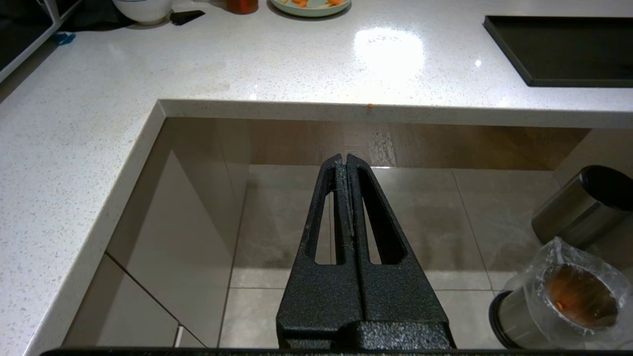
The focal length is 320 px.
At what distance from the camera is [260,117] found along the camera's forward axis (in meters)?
0.54

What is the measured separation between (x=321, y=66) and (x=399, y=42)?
0.623 feet

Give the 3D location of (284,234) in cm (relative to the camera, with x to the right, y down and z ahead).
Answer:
(-13.0, 21.3, 134.0)

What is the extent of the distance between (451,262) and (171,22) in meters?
1.23

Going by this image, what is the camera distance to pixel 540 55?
0.64 meters

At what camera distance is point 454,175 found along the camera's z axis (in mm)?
1587

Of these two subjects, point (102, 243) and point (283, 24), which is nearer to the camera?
point (102, 243)

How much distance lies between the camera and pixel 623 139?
1.23 m

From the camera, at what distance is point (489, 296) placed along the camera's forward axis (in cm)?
119.5

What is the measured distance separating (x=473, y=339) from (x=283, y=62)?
3.582 ft

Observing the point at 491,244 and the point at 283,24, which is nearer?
the point at 283,24

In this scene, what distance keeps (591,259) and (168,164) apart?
119.5 centimetres

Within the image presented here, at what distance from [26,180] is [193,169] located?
0.33 meters

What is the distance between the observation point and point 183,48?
611mm

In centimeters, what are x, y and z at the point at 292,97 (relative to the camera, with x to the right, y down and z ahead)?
(-3.8, -13.8, 52.5)

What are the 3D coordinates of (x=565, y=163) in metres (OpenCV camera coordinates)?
(1.206, -0.093, 1.540)

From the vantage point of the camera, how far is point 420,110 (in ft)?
1.74

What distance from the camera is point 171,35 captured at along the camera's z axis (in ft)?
2.11

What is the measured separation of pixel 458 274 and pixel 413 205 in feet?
1.14

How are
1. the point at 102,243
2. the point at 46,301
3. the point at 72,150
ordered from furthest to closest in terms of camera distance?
the point at 72,150
the point at 102,243
the point at 46,301

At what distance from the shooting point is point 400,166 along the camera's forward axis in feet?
5.29

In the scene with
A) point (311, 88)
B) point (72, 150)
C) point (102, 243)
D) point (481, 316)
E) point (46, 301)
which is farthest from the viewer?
point (481, 316)
